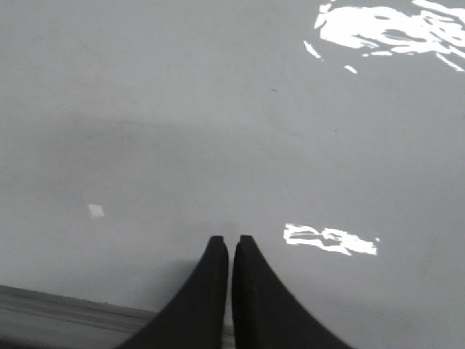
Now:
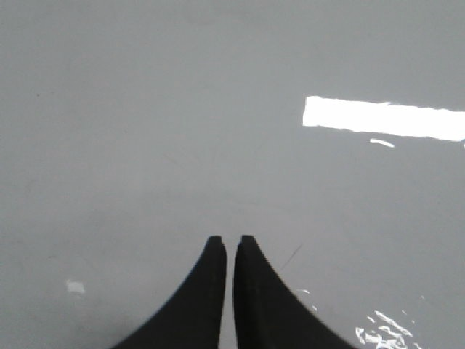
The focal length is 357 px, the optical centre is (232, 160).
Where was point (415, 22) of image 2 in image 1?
out of view
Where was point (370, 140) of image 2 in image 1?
out of view
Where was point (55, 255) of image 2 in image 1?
[40, 35]
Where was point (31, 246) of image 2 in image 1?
[10, 25]
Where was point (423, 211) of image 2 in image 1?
out of view
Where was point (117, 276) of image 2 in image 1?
[118, 58]
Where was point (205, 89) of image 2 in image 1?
out of view
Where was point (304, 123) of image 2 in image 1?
out of view
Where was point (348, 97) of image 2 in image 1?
out of view
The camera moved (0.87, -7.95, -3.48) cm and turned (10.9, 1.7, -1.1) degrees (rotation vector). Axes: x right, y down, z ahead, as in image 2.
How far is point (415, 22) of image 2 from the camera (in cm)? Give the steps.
In image 1: out of view, so can't triangulate
Depth by eye ≈ 23.9 cm
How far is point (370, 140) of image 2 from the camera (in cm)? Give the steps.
In image 1: out of view, so can't triangulate
Depth by eye ≈ 21.2 cm
